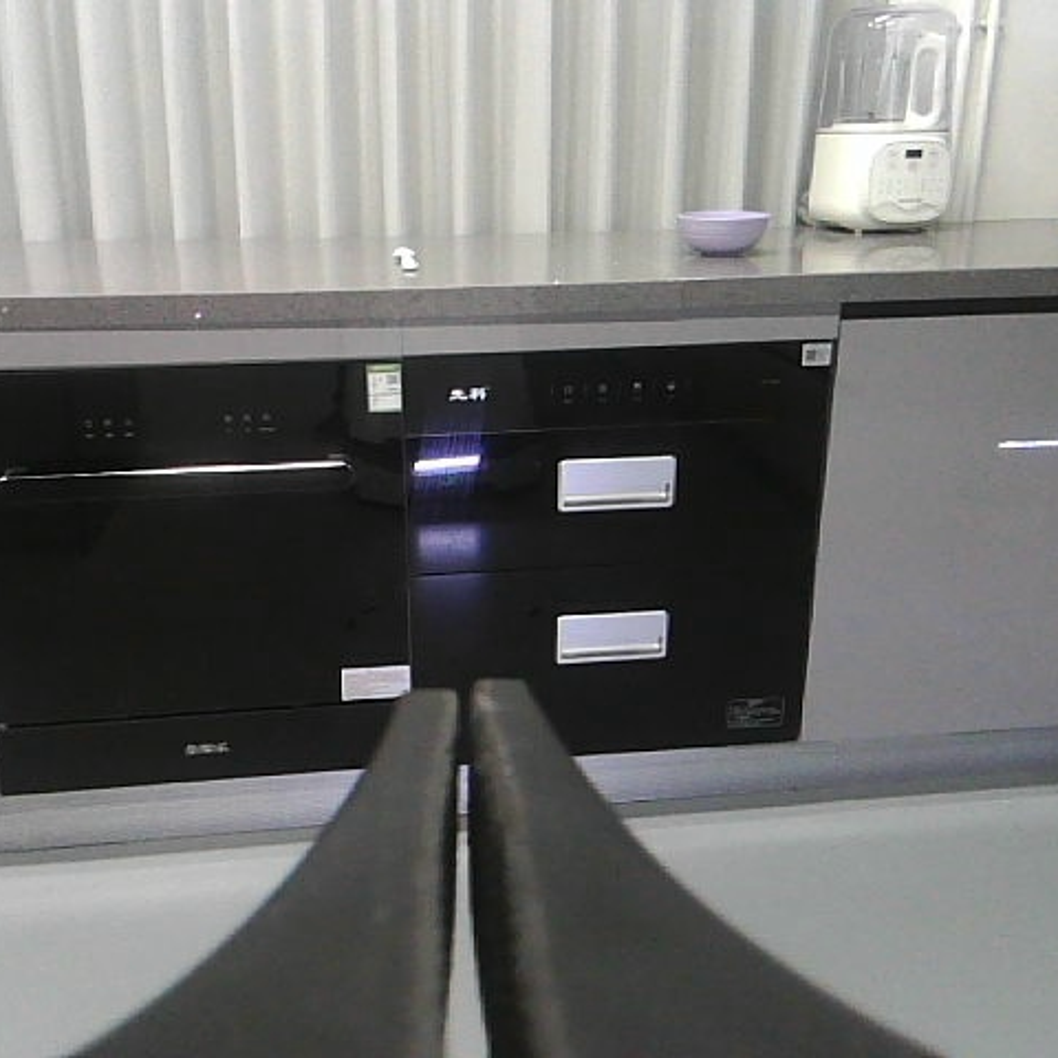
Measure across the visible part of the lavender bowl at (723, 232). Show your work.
Physical size ≈ 11.7 cm
Opposite edges: (679, 232), (763, 232)
Size in the image = 763 - 679 = 84 px
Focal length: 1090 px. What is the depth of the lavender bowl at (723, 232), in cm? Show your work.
Depth = focal length × physical size / size in the image = 1090 × 11.7 / 84 = 151.8 cm
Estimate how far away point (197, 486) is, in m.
1.418
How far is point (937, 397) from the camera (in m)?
1.493
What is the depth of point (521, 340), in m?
1.411
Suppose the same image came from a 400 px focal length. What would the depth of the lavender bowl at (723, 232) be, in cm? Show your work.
Depth = focal length × physical size / size in the image = 400 × 11.7 / 84 = 55.7 cm
